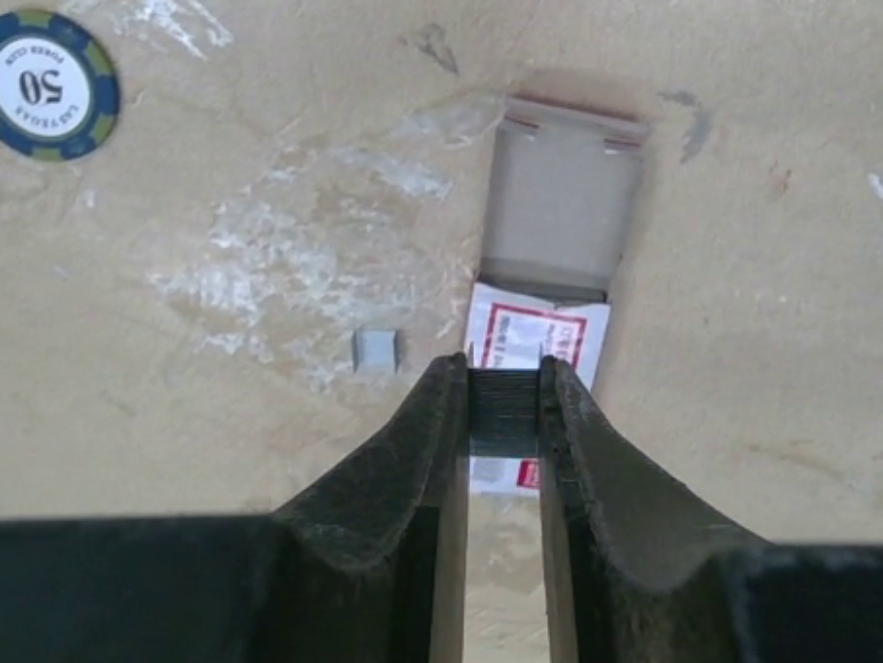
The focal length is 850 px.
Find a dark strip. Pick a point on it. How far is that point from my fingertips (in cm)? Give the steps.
Where the fingertips would meet: at (502, 425), depth ≈ 14.8 cm
Dark strip: at (505, 416), depth ≈ 14.0 cm
Ahead = object depth - fingertip depth = 14.0 - 14.8 = -0.8 cm
Right of the fingertips ≈ 0.1 cm
Down from the fingertips ≈ -0.3 cm
Total distance = sqrt(ahead^2 + right^2 + down^2) = sqrt((-0.8)^2 + 0.1^2 + (-0.3)^2) = 0.9 cm
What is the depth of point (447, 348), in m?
0.253
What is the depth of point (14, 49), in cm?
21.9
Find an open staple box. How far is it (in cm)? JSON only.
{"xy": [562, 205], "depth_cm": 23.5}
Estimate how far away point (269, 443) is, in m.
0.267
